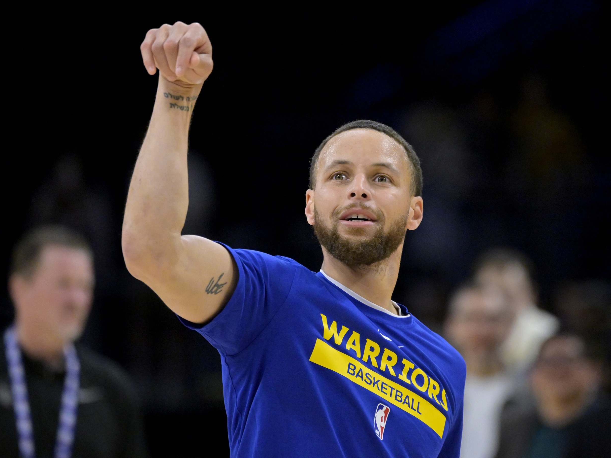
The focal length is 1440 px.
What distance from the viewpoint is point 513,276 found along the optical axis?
12.9m

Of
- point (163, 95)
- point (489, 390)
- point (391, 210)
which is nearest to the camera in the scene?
point (163, 95)

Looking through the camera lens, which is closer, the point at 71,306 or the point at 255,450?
the point at 255,450

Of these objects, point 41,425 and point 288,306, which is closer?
point 288,306

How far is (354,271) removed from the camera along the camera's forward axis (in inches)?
200

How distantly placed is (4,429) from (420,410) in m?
4.50

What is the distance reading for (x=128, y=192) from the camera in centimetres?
372

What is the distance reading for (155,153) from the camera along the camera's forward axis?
147 inches

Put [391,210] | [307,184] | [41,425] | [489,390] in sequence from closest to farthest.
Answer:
[391,210], [41,425], [489,390], [307,184]

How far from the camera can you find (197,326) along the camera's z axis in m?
4.01

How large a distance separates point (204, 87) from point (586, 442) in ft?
43.0

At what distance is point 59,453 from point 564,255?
29.3 feet

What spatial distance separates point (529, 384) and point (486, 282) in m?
2.80

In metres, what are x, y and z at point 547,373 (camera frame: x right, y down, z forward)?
(1.65, 0.99, 9.82)

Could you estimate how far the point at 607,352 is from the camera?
35.1ft

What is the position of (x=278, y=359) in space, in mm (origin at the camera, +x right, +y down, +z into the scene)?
(-79, 383, 4234)

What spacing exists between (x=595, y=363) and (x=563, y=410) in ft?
1.47

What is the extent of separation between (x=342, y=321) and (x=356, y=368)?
168 millimetres

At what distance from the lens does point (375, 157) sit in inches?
200

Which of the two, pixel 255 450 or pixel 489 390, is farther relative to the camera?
pixel 489 390

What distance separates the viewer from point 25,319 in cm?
933

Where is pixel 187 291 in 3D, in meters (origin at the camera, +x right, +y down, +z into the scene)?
(-0.31, 0.17, 3.82)

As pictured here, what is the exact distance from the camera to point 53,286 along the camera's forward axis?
9.62 meters
